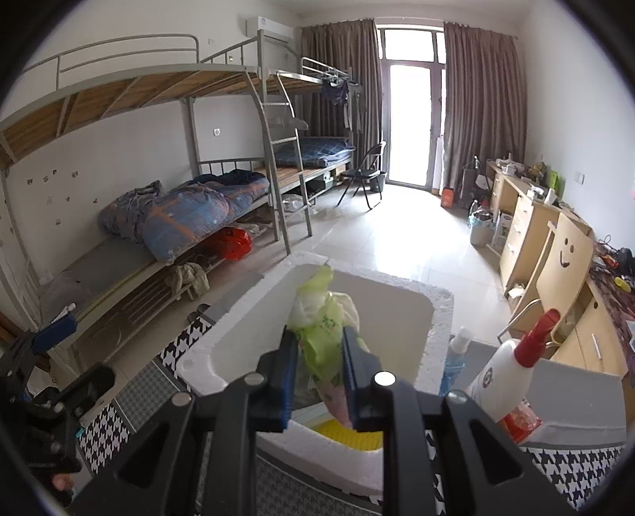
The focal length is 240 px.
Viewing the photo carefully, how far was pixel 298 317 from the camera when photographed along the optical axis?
0.354 ft

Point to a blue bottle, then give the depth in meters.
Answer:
[455, 359], 0.217 meters

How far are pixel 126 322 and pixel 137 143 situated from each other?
4.980 feet

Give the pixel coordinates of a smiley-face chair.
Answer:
(563,270)

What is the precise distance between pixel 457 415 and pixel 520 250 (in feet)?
5.86

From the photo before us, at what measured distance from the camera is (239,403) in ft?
0.21

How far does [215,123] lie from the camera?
2.16 meters

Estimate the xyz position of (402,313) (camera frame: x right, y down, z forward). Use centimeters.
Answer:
(8.1, 4.2, 22.1)

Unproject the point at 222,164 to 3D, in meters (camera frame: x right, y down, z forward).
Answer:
(-0.901, -1.002, 2.015)

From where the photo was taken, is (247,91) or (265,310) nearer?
(265,310)

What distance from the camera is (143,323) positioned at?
1217 mm

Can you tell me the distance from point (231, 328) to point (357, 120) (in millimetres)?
3541

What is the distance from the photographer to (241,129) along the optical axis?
2.54m

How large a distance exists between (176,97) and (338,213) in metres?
2.13

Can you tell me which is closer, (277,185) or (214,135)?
(277,185)

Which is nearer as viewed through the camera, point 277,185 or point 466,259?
point 277,185

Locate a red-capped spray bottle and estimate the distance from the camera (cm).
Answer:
[512,373], 14.6 cm

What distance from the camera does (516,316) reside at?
1.11 m

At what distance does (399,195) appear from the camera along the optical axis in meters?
3.13

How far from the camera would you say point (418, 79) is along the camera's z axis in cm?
245.8

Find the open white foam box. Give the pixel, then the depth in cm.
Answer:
[436, 313], 18.4 cm
